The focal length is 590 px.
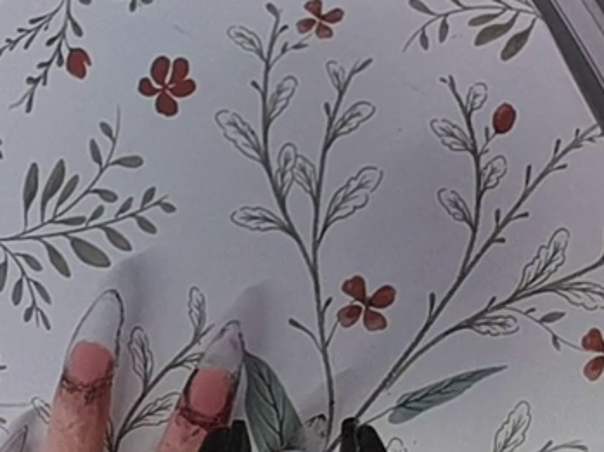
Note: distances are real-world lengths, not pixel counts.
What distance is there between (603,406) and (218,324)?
99 mm

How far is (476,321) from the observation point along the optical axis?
0.454ft

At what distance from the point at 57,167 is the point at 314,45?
0.264 feet

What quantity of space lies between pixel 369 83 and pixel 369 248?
0.139ft

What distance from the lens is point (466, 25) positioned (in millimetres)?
146

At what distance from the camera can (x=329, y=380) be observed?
0.14m

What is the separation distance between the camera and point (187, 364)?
5.80 inches

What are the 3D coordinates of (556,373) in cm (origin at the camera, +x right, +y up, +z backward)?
(6.2, -3.7, -13.4)

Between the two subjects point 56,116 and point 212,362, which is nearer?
point 212,362

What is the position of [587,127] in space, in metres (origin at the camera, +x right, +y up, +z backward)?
(0.074, 0.024, -0.139)

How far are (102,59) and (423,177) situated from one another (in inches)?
3.82

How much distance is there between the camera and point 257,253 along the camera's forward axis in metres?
0.15

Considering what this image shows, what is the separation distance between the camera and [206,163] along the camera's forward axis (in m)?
0.15

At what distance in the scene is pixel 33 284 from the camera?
0.512ft

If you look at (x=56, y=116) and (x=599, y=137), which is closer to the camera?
(x=599, y=137)

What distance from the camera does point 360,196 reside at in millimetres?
146

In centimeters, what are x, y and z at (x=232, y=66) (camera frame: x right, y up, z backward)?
(-1.9, 4.3, -15.4)

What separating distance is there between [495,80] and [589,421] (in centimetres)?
9.1

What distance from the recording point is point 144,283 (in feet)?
0.50
